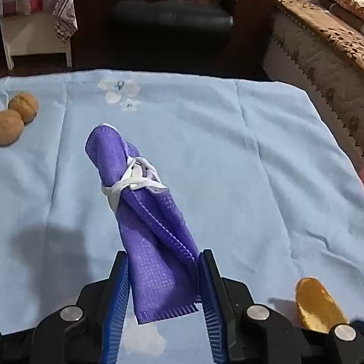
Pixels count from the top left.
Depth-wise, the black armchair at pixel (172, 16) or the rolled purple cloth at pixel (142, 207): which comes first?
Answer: the rolled purple cloth
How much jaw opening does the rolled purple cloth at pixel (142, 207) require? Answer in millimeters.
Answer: 27 millimeters
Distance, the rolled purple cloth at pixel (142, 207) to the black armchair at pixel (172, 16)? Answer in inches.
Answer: 50.1 inches
